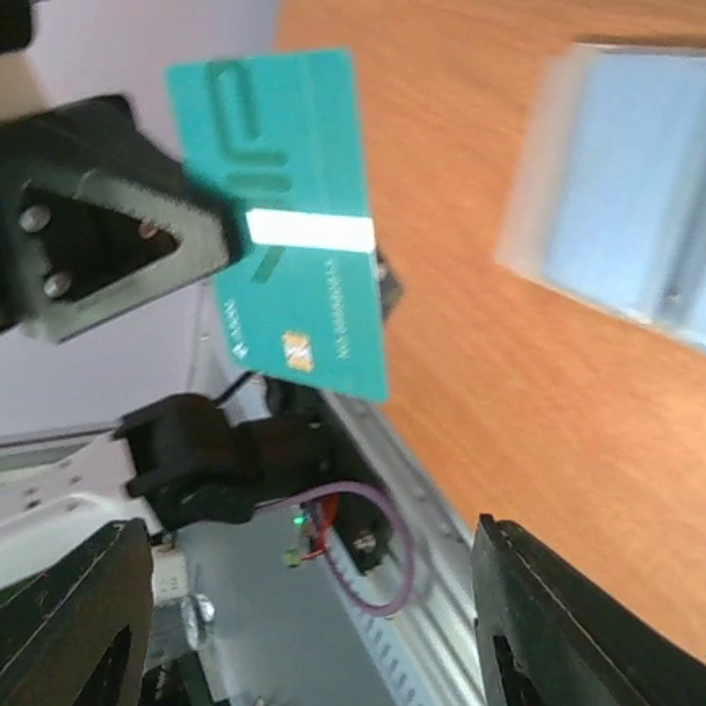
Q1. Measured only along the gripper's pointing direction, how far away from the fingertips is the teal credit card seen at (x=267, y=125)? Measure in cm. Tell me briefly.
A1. I'd say 8.1 centimetres.

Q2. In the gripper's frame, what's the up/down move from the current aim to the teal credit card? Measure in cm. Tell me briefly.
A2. Estimate: 4.9 centimetres up.

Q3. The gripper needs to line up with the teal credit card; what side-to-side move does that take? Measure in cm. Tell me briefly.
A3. Something like 1.1 centimetres left.

